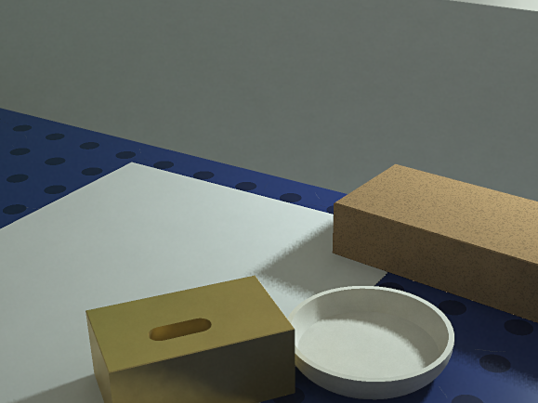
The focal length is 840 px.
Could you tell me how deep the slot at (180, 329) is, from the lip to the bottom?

1.0 cm

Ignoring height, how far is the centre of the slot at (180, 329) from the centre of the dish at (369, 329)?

11.6 cm

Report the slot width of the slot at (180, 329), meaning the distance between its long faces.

1.4 cm

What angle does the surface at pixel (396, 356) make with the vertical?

90 deg

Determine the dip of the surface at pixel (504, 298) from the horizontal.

90 deg

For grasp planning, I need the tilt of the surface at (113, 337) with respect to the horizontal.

0 deg

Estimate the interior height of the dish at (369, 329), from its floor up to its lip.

1.5 cm

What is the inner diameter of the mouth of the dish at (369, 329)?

9.6 cm

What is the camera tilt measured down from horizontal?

25 deg

